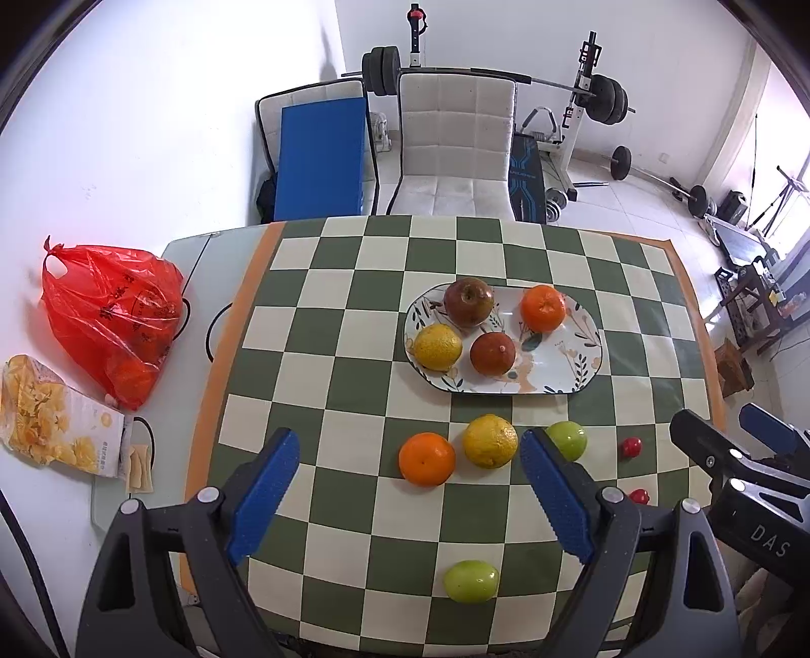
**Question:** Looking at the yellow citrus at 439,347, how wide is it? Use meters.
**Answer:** I'd say 0.055m.

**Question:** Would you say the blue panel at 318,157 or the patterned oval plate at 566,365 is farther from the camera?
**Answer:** Looks like the blue panel.

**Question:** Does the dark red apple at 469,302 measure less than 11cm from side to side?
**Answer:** Yep.

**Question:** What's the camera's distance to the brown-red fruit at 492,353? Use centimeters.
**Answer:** 33.4cm, roughly.

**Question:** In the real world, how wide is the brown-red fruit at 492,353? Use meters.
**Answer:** Probably around 0.054m.

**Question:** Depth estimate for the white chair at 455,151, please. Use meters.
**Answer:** 0.928m.

